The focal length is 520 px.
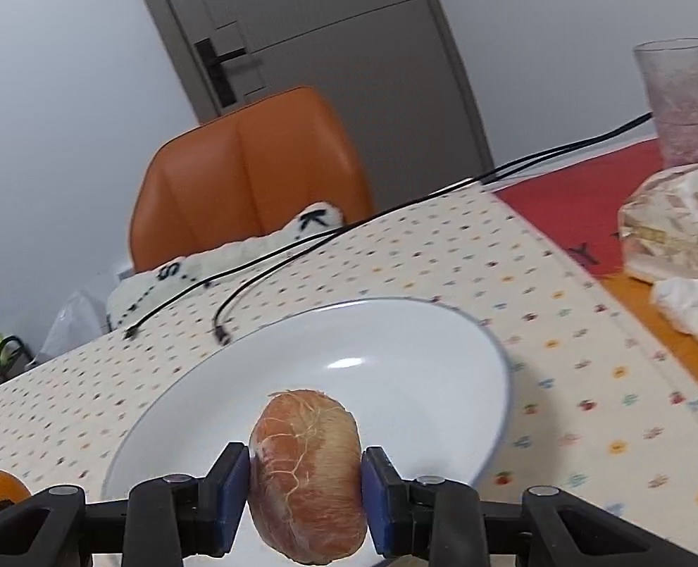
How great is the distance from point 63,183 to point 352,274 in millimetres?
1542

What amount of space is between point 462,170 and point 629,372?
64.80 inches

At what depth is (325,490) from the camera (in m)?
0.12

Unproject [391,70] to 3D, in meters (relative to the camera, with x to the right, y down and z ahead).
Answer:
(0.148, -0.701, 1.633)

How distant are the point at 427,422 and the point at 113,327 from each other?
76.6cm

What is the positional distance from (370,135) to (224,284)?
126.3 centimetres

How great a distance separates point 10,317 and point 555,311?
2.00 meters

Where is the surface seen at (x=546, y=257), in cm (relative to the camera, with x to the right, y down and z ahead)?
(14.0, -2.0, 35.6)

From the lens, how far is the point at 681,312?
0.24 metres

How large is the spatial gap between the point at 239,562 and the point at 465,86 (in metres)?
1.72

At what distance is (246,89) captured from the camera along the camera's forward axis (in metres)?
1.59

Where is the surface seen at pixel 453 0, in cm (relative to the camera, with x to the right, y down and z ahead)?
(33.5, -88.5, 145.3)

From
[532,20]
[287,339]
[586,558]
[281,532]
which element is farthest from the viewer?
[532,20]

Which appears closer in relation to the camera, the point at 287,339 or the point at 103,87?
the point at 287,339

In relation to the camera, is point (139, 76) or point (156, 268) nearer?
point (156, 268)

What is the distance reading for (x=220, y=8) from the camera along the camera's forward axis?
147.8cm

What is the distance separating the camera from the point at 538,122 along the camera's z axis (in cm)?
131.5

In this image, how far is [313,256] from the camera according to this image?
1.754 ft

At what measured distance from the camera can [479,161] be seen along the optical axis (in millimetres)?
1791

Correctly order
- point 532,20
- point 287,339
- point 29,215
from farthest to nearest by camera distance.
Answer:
point 29,215, point 532,20, point 287,339

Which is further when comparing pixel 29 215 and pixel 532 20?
pixel 29 215

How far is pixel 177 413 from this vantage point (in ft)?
0.95

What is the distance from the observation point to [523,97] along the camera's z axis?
1334 mm
